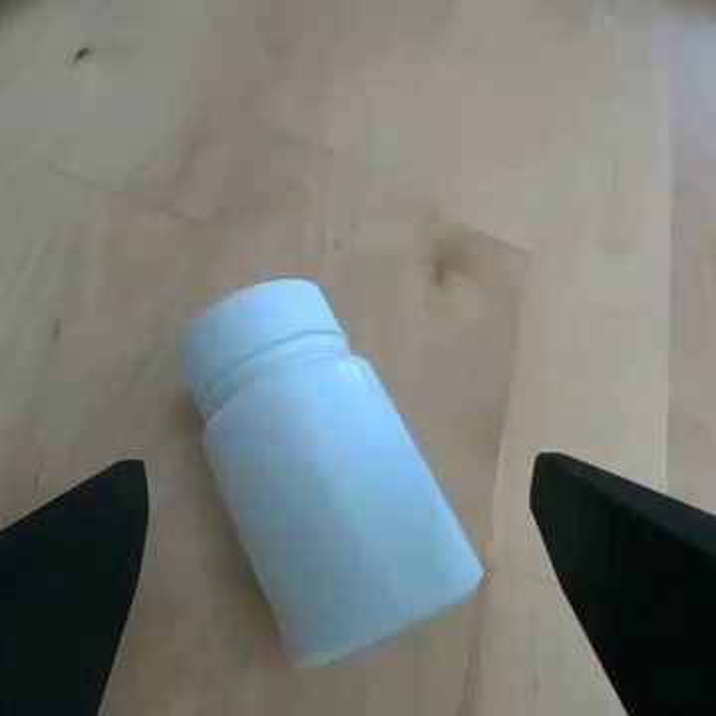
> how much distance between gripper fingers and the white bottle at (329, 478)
0.3cm.
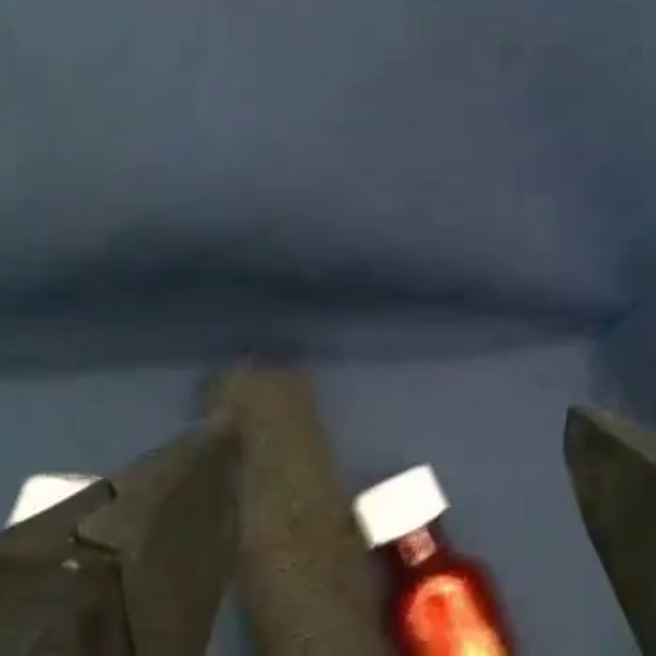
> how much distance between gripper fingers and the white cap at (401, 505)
13.7cm.
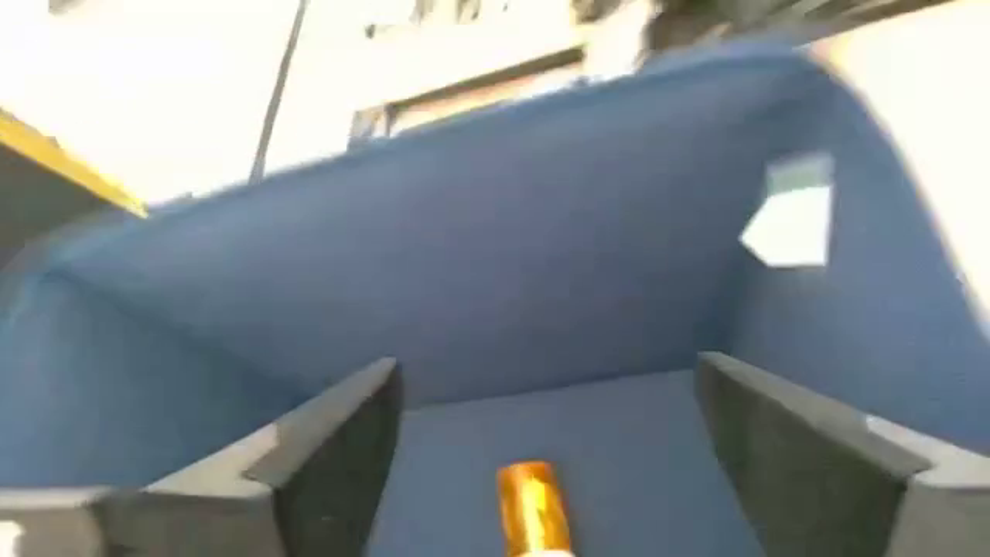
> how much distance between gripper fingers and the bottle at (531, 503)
25.1cm.
